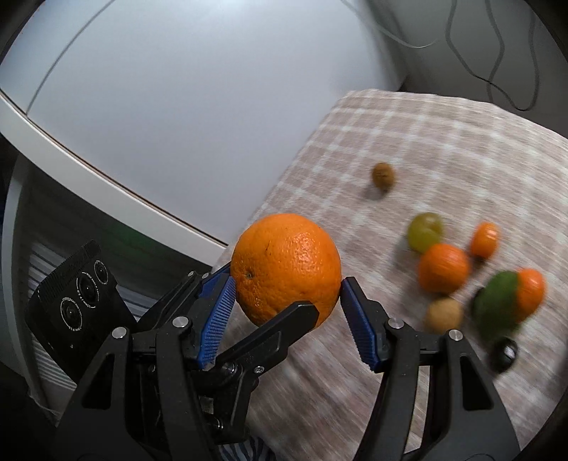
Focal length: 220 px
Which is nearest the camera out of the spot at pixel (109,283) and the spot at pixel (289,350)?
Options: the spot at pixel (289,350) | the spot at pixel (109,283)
the spot at pixel (109,283)
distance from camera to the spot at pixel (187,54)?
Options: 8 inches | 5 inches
8 inches
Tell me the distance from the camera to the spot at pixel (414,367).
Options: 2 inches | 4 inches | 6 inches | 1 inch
2 inches
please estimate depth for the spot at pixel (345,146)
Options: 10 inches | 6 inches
10 inches
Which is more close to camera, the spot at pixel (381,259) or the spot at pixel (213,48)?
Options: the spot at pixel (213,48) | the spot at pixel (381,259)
the spot at pixel (381,259)
